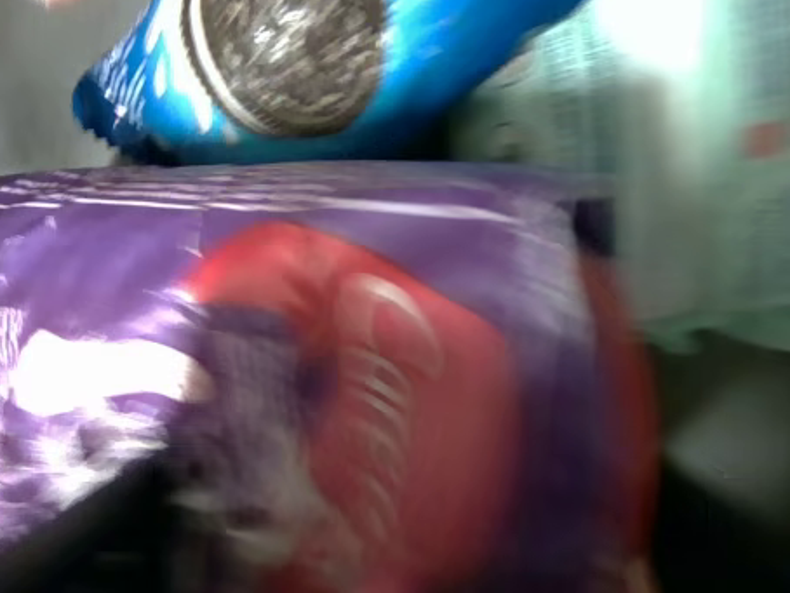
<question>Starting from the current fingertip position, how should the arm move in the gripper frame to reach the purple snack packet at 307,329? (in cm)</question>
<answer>1.0 to the left, then 3.6 up, then 1.0 back</answer>
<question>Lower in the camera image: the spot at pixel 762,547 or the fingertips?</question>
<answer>the spot at pixel 762,547</answer>
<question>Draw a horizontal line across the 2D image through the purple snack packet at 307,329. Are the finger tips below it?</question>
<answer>yes</answer>
